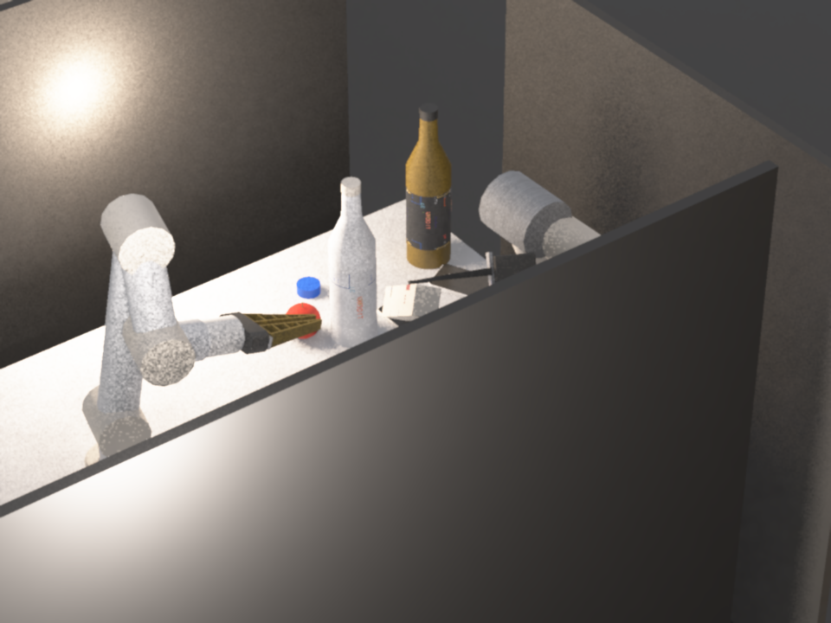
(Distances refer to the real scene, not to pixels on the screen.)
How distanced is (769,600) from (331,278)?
990mm

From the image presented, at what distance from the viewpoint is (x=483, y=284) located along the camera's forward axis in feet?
13.644

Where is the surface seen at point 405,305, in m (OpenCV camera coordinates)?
(-0.015, -0.008, 3.641)

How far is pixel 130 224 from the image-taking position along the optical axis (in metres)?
3.498

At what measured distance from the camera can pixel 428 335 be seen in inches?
126.48

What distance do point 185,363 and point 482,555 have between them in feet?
1.658

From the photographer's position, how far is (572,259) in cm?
331.5

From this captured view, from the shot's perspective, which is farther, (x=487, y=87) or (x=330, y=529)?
(x=487, y=87)

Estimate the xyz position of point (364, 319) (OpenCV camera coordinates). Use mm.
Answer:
(-82, 13, 4006)

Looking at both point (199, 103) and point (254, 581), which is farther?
point (199, 103)

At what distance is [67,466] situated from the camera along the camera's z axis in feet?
12.481

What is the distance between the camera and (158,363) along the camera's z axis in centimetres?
353.3

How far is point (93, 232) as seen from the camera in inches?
166.63

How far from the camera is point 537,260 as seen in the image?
12.442 feet

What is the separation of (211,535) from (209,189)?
129.7 cm

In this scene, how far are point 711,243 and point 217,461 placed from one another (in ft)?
2.698

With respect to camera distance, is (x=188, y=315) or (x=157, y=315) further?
(x=188, y=315)
